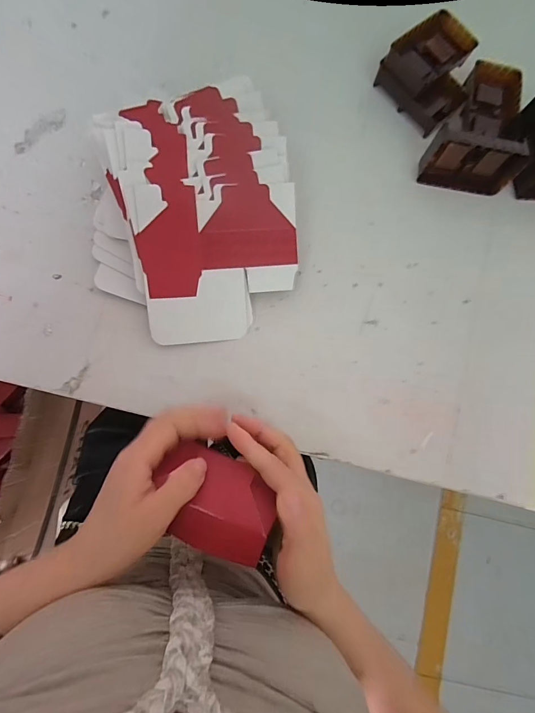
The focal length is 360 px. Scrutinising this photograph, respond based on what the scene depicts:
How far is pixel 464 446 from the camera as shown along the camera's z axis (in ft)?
1.239

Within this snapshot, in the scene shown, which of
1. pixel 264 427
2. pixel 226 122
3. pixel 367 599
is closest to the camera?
pixel 264 427

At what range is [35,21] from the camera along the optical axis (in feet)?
1.300

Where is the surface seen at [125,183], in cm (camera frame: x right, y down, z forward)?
(-12.8, -15.5, 32.7)

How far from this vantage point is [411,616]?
1.023 m

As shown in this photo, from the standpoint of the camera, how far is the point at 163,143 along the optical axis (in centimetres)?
33.3

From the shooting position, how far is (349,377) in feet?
1.222

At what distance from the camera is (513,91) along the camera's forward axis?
0.426 metres

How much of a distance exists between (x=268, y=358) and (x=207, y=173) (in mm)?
184

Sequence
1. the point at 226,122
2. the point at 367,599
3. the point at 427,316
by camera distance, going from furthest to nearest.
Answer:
the point at 367,599 > the point at 427,316 > the point at 226,122

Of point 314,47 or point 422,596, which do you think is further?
point 422,596

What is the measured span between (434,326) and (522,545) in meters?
1.096

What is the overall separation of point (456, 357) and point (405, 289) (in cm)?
8.9

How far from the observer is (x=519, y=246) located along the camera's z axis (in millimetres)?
419

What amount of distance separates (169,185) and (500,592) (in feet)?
4.531

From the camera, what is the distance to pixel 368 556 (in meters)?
1.034

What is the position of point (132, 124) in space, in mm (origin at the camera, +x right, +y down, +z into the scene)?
(-120, -207, 325)

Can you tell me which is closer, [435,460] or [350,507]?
[435,460]

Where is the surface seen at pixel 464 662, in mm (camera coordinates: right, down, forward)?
(571, 890, 1058)

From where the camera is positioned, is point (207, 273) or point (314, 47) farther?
point (314, 47)

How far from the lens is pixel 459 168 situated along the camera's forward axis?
41.5 centimetres

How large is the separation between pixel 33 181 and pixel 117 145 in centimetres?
11.8

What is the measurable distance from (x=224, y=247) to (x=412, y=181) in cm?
23.1
